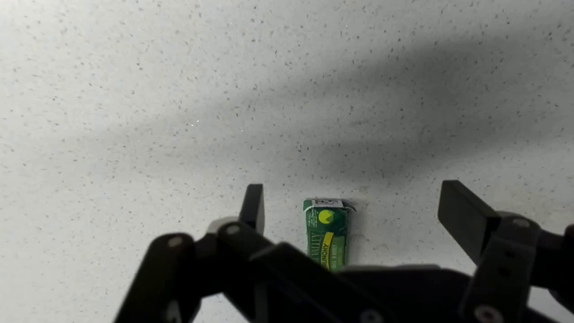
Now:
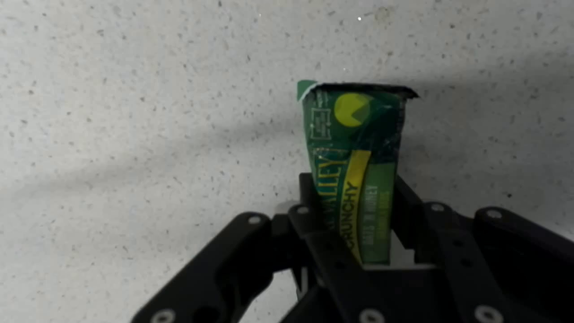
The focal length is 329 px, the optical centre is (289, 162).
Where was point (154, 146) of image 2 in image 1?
hidden
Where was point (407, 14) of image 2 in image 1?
[362, 193]
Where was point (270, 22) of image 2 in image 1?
[295, 196]
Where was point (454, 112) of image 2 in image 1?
[387, 233]
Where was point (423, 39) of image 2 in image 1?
[370, 203]
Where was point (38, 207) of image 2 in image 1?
hidden
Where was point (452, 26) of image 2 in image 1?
[383, 198]
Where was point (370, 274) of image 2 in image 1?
on the gripper
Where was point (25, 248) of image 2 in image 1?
hidden
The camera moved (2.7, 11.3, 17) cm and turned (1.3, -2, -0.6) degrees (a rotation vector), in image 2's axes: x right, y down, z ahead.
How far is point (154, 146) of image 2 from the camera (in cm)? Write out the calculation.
Same point in image 1: hidden, so can't triangulate
Depth ≈ 19.7 cm
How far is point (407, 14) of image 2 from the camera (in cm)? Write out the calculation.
Same point in image 1: (362, 193)
Lens distortion: small
Without the rotation = (362, 193) rotated by (-1.3, 2, 0.6) degrees = (374, 202)
Parallax in y = 202 - 14 = 188 px
Pixels from centre = 202 - 162 = 40 px
Depth = (focal length * move down - pixels from centre * move ahead) / parallax = (329 * 11.3 - 40 * 17) / 188 = (3717.7 - 680) / 188 = 3037.7 / 188 = 16.2 cm
